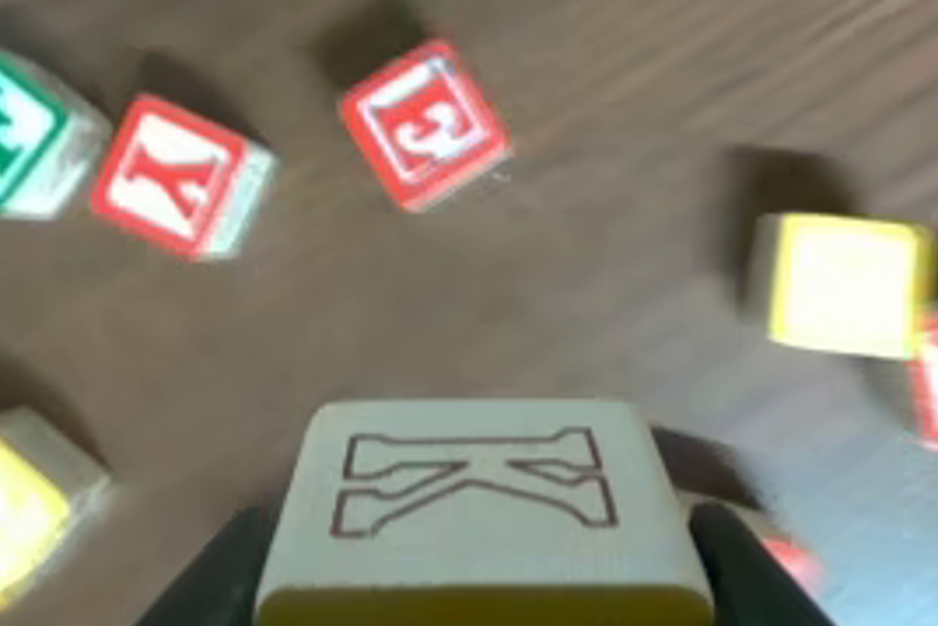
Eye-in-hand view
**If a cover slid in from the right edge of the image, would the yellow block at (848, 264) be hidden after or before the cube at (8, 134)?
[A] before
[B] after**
A

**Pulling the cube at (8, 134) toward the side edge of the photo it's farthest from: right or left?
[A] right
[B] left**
A

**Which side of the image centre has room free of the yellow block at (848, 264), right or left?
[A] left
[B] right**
A

